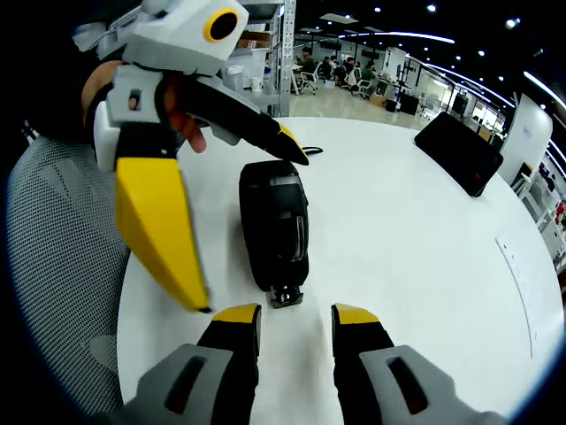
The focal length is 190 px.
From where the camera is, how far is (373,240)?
0.635 ft

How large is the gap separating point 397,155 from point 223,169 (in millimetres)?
342

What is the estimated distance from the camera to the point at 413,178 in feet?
0.929

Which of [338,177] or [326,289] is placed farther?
[338,177]

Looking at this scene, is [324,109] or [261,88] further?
[324,109]

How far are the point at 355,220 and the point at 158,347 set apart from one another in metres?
0.250

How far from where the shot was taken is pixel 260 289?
156 mm

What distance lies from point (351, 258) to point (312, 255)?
4.0cm

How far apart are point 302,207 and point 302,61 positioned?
4.645 metres

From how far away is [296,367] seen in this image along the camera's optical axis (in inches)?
4.38

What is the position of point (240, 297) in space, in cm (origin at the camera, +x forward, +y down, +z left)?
(14.9, 7.0, 4.3)

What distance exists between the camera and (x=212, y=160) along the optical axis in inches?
11.52

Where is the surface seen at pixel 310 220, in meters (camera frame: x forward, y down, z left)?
(0.211, 0.003, -0.023)

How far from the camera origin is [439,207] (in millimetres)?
236

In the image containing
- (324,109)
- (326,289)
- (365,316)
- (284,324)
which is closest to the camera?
(365,316)

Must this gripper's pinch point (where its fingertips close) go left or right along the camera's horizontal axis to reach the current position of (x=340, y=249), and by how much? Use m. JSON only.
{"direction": "right", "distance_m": 0.047}

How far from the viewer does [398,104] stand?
3.138 metres

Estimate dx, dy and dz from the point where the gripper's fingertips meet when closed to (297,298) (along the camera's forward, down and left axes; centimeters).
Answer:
(1.3, 0.3, -0.2)

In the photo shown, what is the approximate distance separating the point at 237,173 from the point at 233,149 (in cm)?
8.3

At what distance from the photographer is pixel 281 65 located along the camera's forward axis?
66.1 cm

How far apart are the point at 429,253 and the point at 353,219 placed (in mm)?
110

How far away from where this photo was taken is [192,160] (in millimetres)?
297

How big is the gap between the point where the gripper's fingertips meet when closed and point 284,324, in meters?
0.029

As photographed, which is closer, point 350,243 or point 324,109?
point 350,243

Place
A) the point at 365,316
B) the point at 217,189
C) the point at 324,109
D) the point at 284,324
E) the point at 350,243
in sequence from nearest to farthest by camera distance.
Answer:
the point at 365,316
the point at 284,324
the point at 350,243
the point at 217,189
the point at 324,109

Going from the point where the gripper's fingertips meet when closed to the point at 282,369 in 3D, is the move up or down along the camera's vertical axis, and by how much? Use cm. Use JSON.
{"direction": "down", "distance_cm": 5.6}

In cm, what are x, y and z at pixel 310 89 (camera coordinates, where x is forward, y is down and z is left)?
(338.7, -276.4, -45.1)
